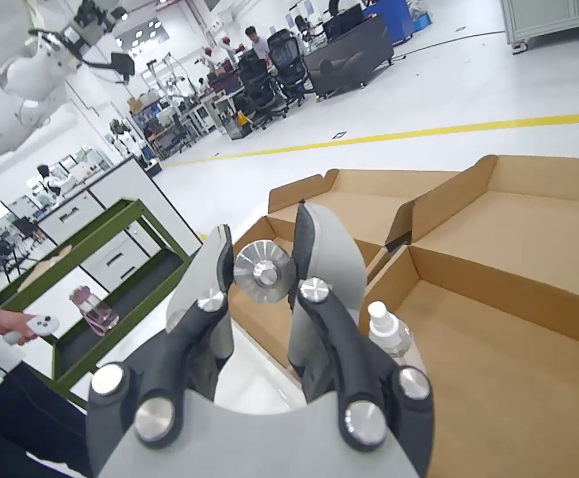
Tell me how far into the scene the surface at column 64, row 177 sits, measured from the camera. No need to be exact.
The depth is 15 ft.
Find the distance between the surface at column 0, row 53 and the camera. No need to be exact.
Close to 14 ft.
When you look at this picture and think about how far things are from the camera, which would you say is nearer, the surface at column 211, row 210 or the surface at column 456, row 108?
The surface at column 456, row 108 is nearer the lens.
From the camera, how far is the surface at column 358, row 39? No need to be exact.
Looks like 8 ft.
distance from camera to the surface at column 179, row 112? No need to be exact.
That's 17 ft.
Judging from the image, how far is the surface at column 0, row 53 from the surface at column 179, row 112? No need to be exact.
Roughly 12 ft.
Please estimate how far the surface at column 64, row 177 lies from the surface at column 488, row 445. No need to be exact.
21 ft or so.
